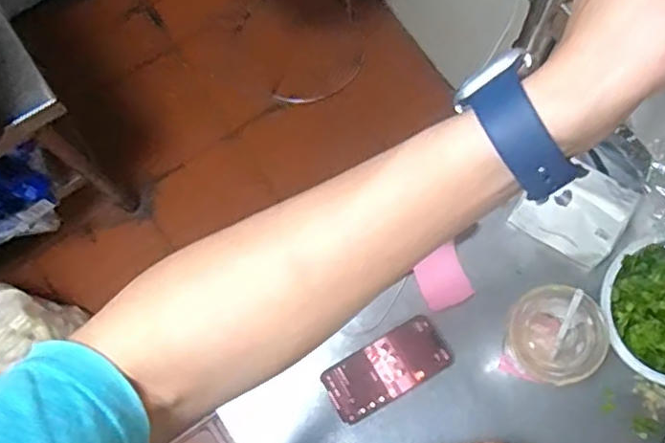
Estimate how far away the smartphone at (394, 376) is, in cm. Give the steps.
Opposite edges: (331, 403), (441, 336)
True size across the line of sight ≈ 14.7 cm
Apparent size = √((441 − 331)² + (403 − 336)²) = 129 px
Focal length ≈ 610 px
Distance = focal length × true size / apparent size = 610 × 14.7 / 129 = 69.5 cm
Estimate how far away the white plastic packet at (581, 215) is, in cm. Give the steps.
Opposite edges: (522, 196), (613, 250)
True size across the line of sight ≈ 12.4 cm
Apparent size = √((613 − 522)² + (250 − 196)²) = 106 px
Distance = focal length × true size / apparent size = 610 × 12.4 / 106 = 71.4 cm
